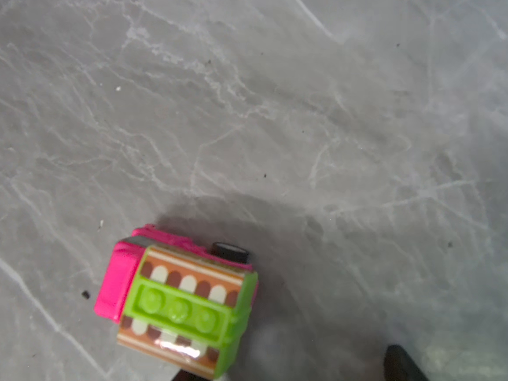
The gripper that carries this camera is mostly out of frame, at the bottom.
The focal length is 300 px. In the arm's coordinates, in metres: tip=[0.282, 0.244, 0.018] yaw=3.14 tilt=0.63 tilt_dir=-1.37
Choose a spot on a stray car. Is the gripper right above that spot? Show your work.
Stray car: at (179, 302)
Spot straight below the gripper: (298, 352)
Gap right in the image ~ -0.025 m
Gap up in the image ~ 0.021 m
Image right, in the arm's axes = (cos(yaw), sin(yaw)) = (cos(3.14), sin(3.14)) = (-1.000, 0.002)
Image up, in the arm's axes = (-sin(yaw), cos(yaw)) = (-0.002, -1.000)
Move = gap right * image right + gap up * image up = -0.025 * (-1.000, 0.002) + 0.021 * (-0.002, -1.000) = (0.025, -0.021) m
Goal = tip + move = (0.282, 0.244) + (0.025, -0.021) = (0.307, 0.223) m
Distance to move = sqrt(0.025**2 + (-0.021)**2) = 0.033 m
Lined up (within 0.02 m)? 0.033 >= 0.02, so no
